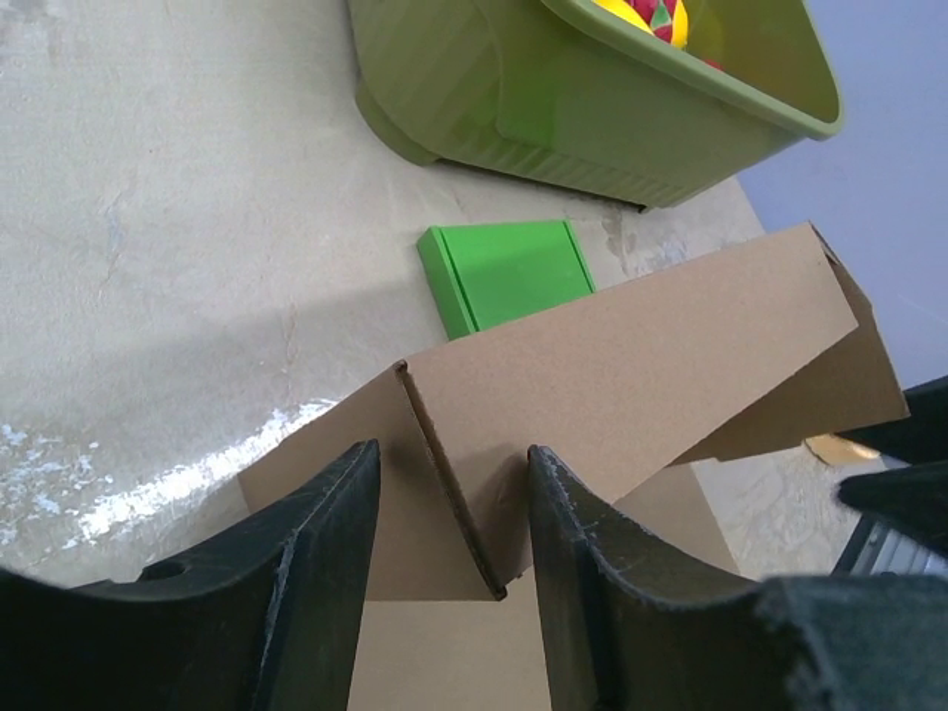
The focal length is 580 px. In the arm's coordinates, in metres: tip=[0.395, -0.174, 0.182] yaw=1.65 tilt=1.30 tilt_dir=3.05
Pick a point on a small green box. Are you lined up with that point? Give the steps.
Small green box: at (495, 274)
Where the gripper would land, going straight down: (451, 455)
Offset right in the picture ~ 0.112 m
Offset up in the picture ~ 0.169 m
Picture right, in the arm's axes = (cos(yaw), sin(yaw)) = (cos(1.65), sin(1.65)) = (-0.079, 0.997)
Picture up, in the arm's axes = (-sin(yaw), cos(yaw)) = (-0.997, -0.079)
Move = offset right * picture right + offset up * picture up = 0.112 * (-0.079, 0.997) + 0.169 * (-0.997, -0.079) = (-0.177, 0.098) m
Goal = tip + move = (0.395, -0.174) + (-0.177, 0.098) = (0.218, -0.076) m
Distance to move = sqrt((-0.177)**2 + 0.098**2) = 0.202 m
Lined up (within 0.02 m)? 0.202 >= 0.02, so no
